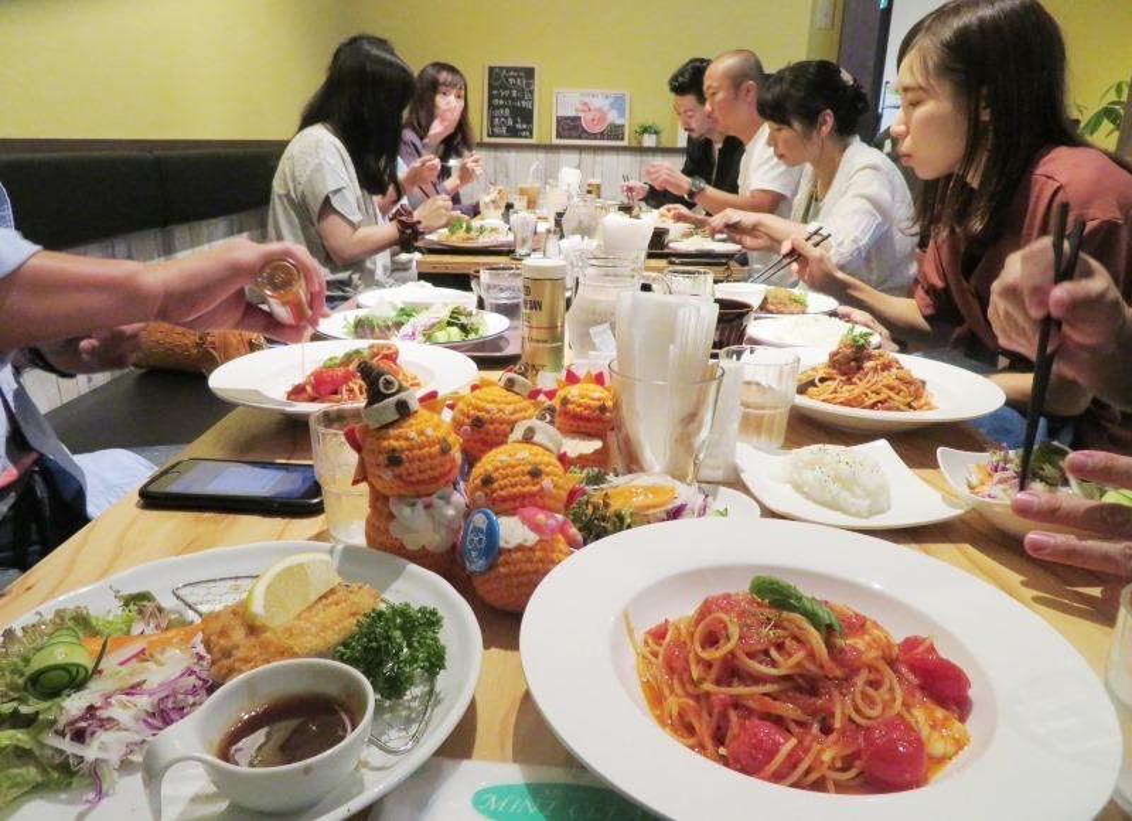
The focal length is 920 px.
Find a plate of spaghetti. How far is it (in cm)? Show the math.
Pixel: (333, 374)
Edges: (208, 382), (474, 363)
Apparent size = √((474 - 208)² + (382 - 363)²) = 267 px
Real size ≈ 26.3 cm
Distance from the camera = focal length × real size / apparent size = 920 × 26.3 / 267 = 90.6 cm
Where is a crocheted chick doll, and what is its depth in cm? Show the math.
Pixel: (408, 473)
Edges: (379, 365), (436, 572)
Apparent size = √((436 - 379)² + (572 - 365)²) = 215 px
Real size ≈ 12.4 cm
Distance from the camera = focal length × real size / apparent size = 920 × 12.4 / 215 = 53.1 cm
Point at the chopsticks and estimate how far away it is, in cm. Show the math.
Pixel: (1046, 330)
Edges: (1020, 491), (1066, 203)
Apparent size = √((1066 - 1020)² + (491 - 203)²) = 292 px
Real size ≈ 19.8 cm
Distance from the camera = focal length × real size / apparent size = 920 × 19.8 / 292 = 62.4 cm
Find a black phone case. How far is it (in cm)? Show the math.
Pixel: (224, 500)
Edges: (139, 490), (321, 508)
Apparent size = √((321 - 139)² + (508 - 490)²) = 183 px
Real size ≈ 13.3 cm
Distance from the camera = focal length × real size / apparent size = 920 × 13.3 / 183 = 66.9 cm
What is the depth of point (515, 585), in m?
0.54
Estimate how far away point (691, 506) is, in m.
0.63
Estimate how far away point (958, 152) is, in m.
1.20
